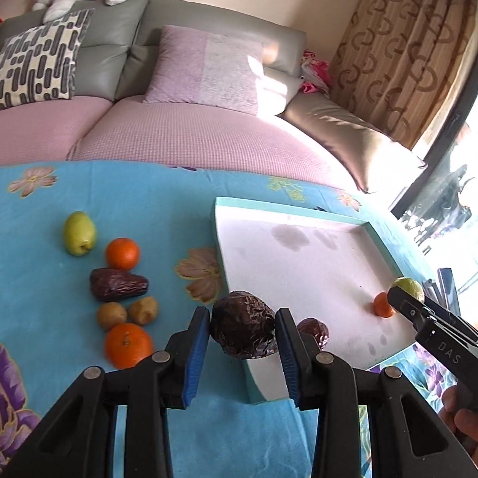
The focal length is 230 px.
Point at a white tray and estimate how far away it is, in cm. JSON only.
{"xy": [296, 250], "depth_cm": 30.9}
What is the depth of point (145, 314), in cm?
17.8
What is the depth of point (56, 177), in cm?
25.6
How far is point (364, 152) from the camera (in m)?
0.60
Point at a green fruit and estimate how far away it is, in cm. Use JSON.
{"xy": [79, 232], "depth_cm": 19.1}
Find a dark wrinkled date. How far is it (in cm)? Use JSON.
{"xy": [243, 327], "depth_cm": 11.2}
